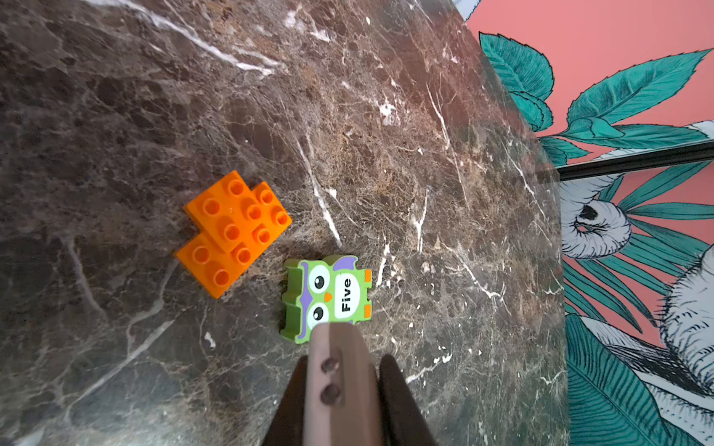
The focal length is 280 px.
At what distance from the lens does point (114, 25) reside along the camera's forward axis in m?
0.135

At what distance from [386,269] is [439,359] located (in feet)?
0.421

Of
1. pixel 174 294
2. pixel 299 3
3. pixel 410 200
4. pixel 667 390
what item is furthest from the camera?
pixel 667 390

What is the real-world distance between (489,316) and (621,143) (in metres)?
0.637

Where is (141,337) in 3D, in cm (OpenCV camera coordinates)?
(-10.6, 5.3, 13.9)

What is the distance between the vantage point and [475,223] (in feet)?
1.349

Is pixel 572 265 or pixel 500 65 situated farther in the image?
pixel 572 265

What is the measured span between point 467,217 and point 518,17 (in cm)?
34.6

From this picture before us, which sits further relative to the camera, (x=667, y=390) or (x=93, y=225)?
(x=667, y=390)

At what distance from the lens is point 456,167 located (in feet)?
1.255

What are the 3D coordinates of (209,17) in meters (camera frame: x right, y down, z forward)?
(-0.092, -0.121, 0.168)

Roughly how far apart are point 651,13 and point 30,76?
72.6 cm

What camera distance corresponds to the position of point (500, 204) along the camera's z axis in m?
0.485

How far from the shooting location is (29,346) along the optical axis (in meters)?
0.113

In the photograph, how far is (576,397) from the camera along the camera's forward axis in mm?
719

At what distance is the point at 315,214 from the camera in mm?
216

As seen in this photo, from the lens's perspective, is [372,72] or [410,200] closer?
[372,72]

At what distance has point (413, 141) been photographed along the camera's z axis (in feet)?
1.033

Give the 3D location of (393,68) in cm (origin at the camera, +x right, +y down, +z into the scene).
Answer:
(3.9, -15.6, 29.9)

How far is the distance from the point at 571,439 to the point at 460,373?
59.9 centimetres

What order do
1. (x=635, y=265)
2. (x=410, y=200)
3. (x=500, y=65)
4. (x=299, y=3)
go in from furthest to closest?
(x=635, y=265) → (x=500, y=65) → (x=410, y=200) → (x=299, y=3)

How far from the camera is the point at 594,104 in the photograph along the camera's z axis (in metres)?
0.620

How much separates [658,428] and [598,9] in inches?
30.13
